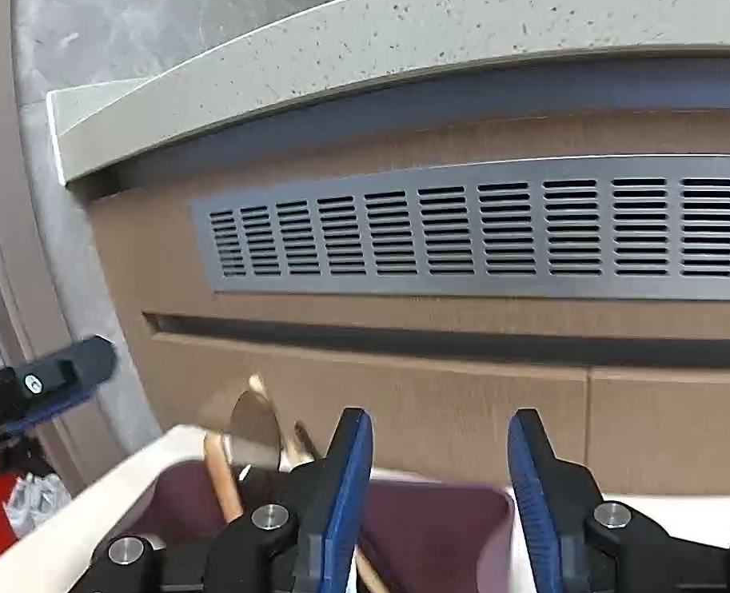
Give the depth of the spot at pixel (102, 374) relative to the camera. 171mm
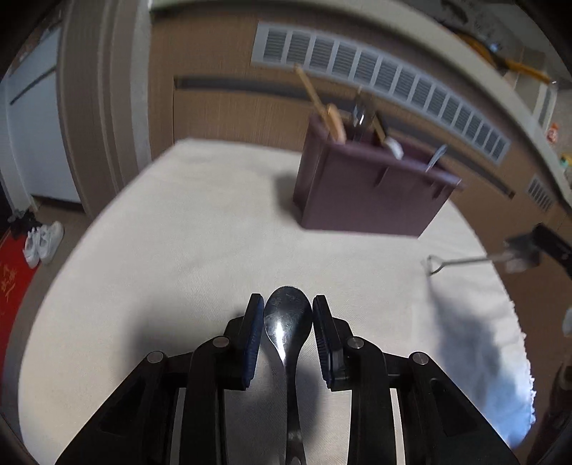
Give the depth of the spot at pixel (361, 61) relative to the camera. 250mm
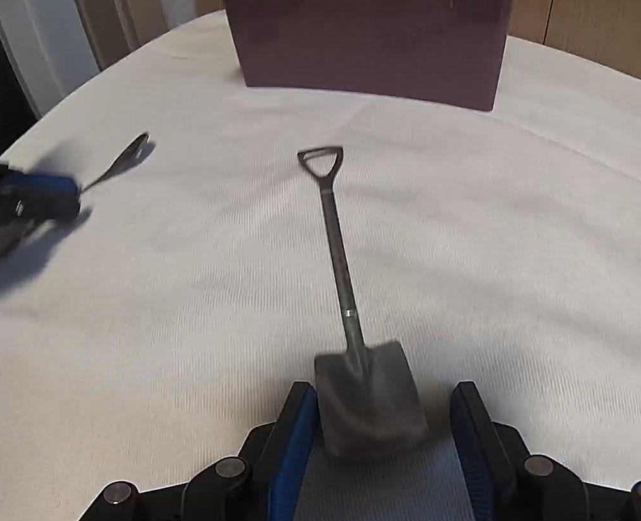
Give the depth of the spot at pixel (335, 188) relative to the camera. 183mm
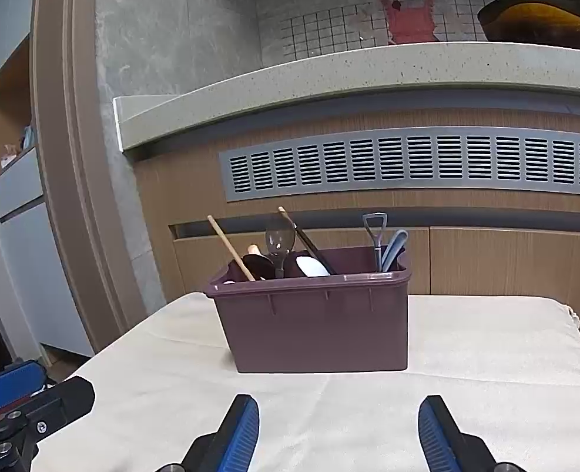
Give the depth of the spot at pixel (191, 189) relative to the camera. 595mm
